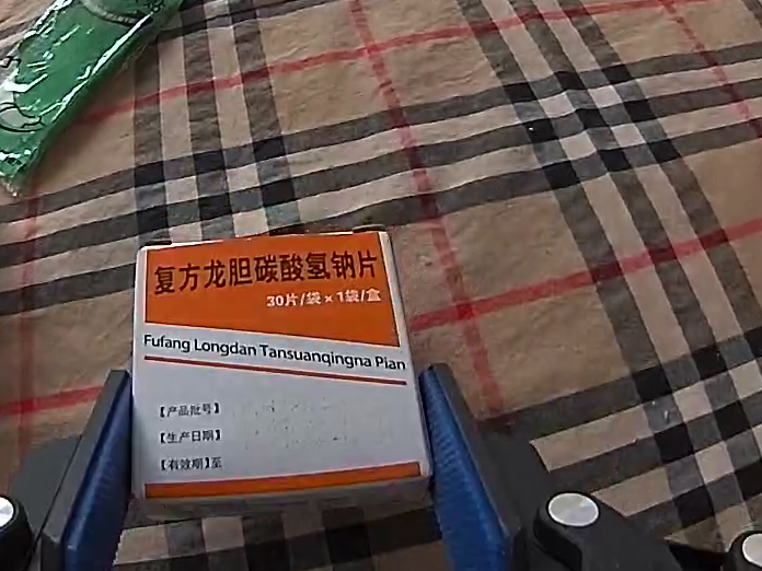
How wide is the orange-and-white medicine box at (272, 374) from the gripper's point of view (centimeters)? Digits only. 4.8
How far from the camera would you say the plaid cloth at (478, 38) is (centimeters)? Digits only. 19.0
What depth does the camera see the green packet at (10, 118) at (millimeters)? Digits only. 190
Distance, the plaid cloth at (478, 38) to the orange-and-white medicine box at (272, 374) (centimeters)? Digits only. 12.6
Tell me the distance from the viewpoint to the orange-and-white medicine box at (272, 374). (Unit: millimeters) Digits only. 111
